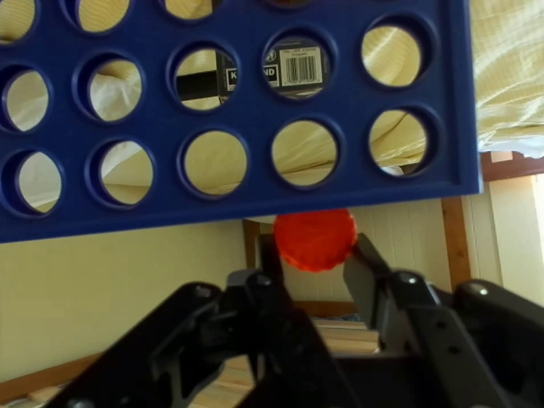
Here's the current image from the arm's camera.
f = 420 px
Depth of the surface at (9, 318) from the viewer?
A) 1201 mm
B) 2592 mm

A) 1201 mm

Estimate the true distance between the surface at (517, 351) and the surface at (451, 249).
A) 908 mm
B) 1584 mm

B) 1584 mm

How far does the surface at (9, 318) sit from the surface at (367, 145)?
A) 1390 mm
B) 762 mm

A) 1390 mm

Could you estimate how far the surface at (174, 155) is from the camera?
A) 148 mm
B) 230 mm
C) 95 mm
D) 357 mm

A) 148 mm

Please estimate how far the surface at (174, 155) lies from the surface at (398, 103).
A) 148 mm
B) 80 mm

B) 80 mm

